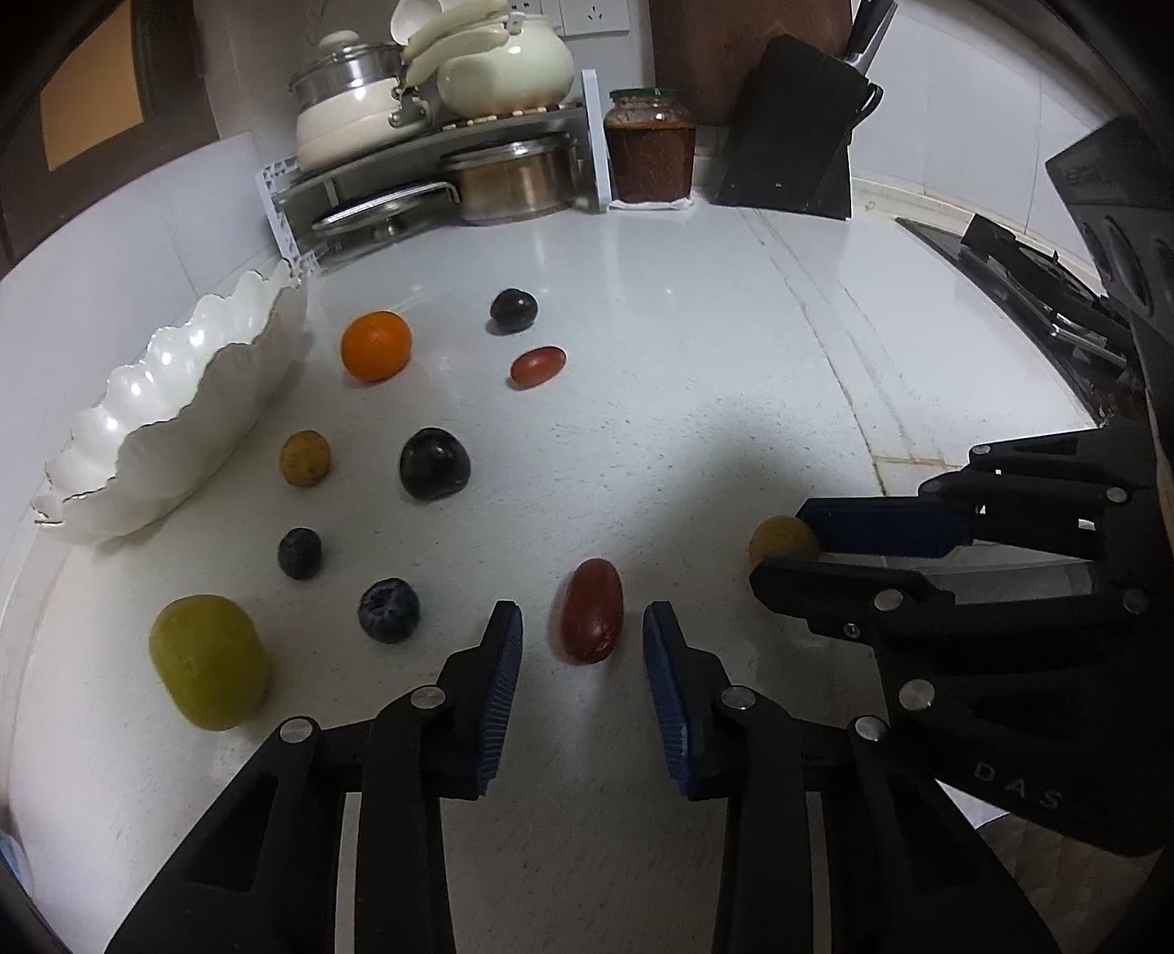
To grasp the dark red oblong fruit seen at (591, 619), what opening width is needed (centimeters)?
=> 1.7 cm
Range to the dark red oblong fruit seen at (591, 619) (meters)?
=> 0.124 m
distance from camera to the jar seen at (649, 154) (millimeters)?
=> 375 mm
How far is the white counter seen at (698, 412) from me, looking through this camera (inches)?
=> 7.7 in
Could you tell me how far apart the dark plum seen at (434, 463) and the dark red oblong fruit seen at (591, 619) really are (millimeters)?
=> 87 mm
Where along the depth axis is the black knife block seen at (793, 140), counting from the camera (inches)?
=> 13.3 in
